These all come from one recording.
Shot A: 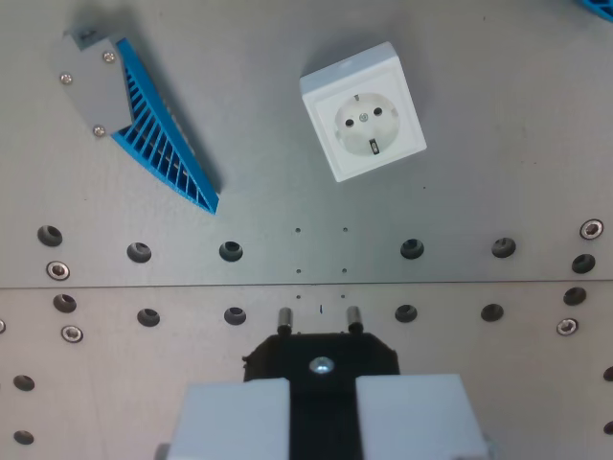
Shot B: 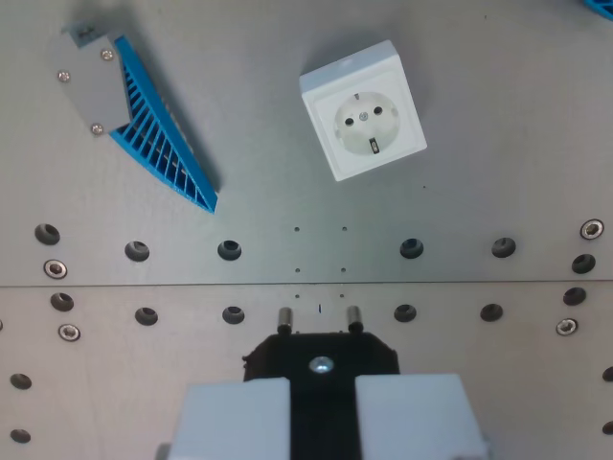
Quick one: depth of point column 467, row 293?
Close to 46.7cm.
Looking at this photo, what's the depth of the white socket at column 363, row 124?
36.7cm.
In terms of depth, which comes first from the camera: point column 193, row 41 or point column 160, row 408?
Point column 193, row 41 is closer.
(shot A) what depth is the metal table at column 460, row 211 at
Estimated at 43.5cm.
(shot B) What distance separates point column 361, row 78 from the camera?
Roughly 34.0cm from the viewpoint.
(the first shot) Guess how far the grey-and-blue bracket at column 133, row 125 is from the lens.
37.5cm or so.
